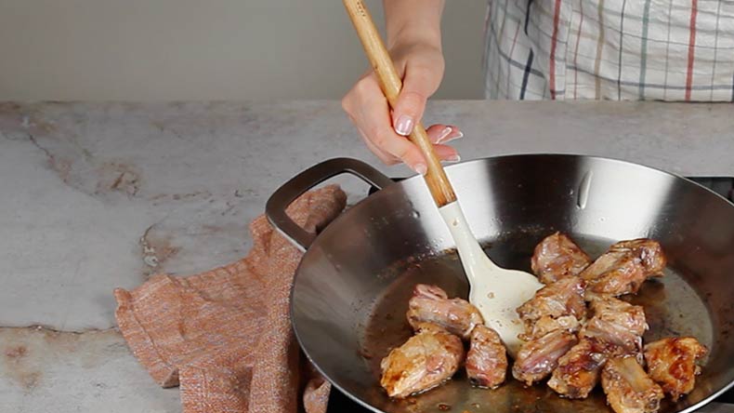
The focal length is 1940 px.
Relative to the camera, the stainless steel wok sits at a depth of one hundred forty-three centimetres.
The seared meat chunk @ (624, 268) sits one hundred thirty-three centimetres from the camera.
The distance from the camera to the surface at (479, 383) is one hundred twenty-seven centimetres.
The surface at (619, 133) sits one hundred sixty centimetres from the camera.
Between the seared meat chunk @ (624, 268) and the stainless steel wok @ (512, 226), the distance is thirteen centimetres.
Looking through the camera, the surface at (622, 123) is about one hundred sixty-one centimetres away.
